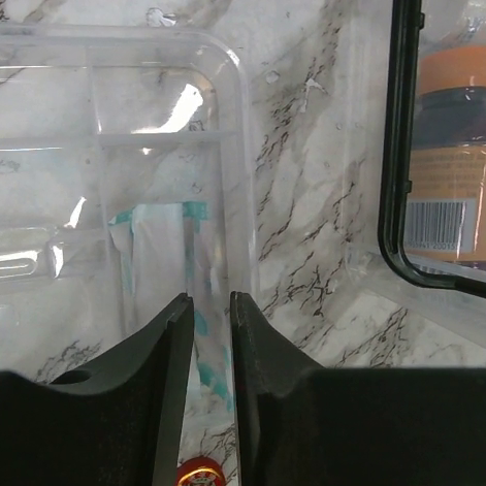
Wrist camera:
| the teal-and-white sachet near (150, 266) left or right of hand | left |
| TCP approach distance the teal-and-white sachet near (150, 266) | 0.025m |
